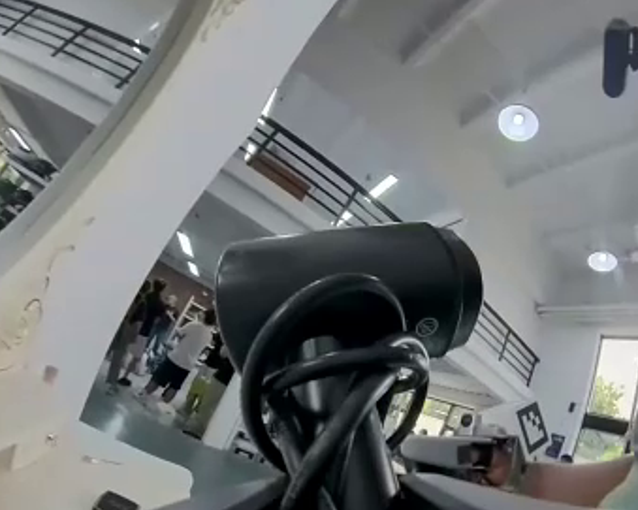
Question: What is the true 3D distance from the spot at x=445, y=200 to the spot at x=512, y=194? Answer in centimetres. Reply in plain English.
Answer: Somewhere around 142 cm.

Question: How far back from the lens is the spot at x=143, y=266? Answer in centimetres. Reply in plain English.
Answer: Looks like 101 cm.

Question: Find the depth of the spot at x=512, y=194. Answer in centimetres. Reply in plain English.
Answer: It's roughly 488 cm from the lens.

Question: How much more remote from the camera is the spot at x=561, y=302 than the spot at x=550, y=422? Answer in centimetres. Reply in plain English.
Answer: Around 120 cm deeper.

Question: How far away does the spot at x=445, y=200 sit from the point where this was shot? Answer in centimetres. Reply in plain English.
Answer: It's roughly 492 cm from the lens.

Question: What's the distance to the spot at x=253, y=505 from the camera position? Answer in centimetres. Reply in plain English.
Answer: Looks like 7 cm.

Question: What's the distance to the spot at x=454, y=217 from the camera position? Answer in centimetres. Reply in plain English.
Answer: Estimated at 493 cm.

